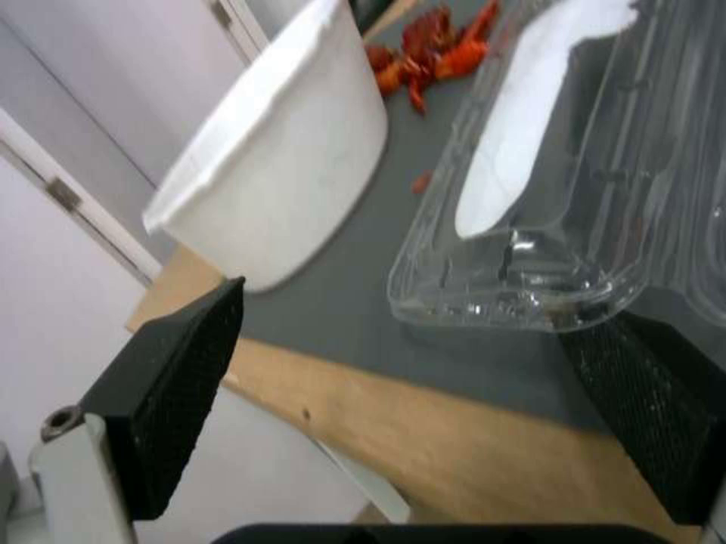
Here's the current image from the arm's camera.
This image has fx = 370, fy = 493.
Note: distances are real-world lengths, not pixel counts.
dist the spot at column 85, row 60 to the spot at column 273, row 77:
68.2 centimetres
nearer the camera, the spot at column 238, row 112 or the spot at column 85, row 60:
The spot at column 238, row 112
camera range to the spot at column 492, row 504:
12.7 centimetres
